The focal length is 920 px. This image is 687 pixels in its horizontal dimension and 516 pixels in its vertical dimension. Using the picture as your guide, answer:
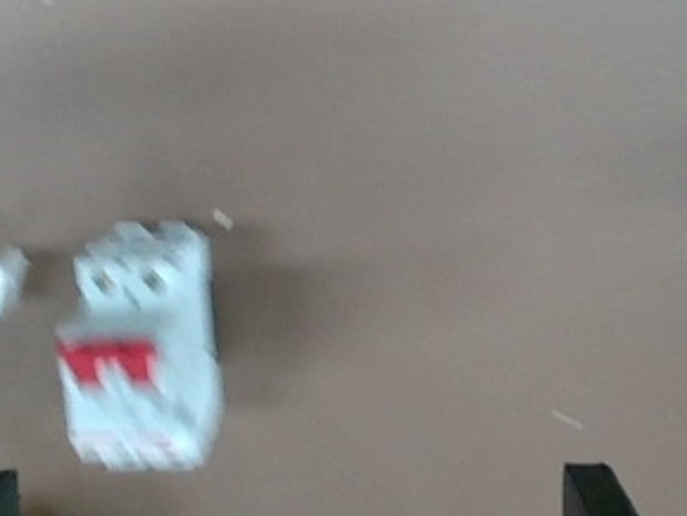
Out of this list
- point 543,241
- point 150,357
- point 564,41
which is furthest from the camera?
point 543,241

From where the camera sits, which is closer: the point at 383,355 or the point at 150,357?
the point at 150,357

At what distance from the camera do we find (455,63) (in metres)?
0.335

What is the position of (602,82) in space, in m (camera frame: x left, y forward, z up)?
(-0.096, 0.333, 0.065)

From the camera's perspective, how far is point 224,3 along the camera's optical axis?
334 mm

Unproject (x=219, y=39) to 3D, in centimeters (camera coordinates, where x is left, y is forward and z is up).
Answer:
(4.6, 33.8, 8.2)

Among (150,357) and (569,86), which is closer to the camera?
(150,357)

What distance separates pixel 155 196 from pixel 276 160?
0.165 feet

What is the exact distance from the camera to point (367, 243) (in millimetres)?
361

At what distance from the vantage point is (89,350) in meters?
0.307

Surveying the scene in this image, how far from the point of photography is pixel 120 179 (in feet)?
1.180

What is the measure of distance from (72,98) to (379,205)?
0.125 metres

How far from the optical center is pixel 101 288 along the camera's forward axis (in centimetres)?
32.8

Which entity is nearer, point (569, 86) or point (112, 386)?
point (112, 386)

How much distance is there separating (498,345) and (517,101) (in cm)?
9.9

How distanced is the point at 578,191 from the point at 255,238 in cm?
12.6

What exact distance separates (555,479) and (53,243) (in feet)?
0.739

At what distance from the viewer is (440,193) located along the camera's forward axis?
1.156 ft

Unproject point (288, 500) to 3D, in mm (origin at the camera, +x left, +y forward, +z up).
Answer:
(23, 401, -101)

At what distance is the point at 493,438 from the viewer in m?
0.385

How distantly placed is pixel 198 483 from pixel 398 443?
0.285ft

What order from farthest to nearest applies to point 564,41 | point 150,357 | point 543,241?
point 543,241 > point 564,41 > point 150,357

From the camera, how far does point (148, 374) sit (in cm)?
31.1
